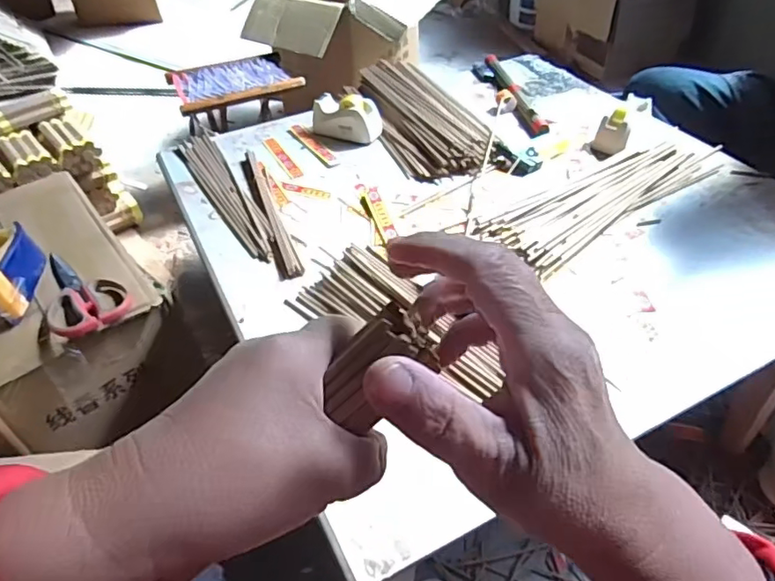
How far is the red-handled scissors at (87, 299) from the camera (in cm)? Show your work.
Edges: (50, 307), (131, 307)
Real size across the line of sight ~ 10.9 cm
Apparent size = 131 - 50 = 81 px
Focal length ~ 560 px
Depth = focal length * real size / apparent size = 560 * 10.9 / 81 = 75.4 cm
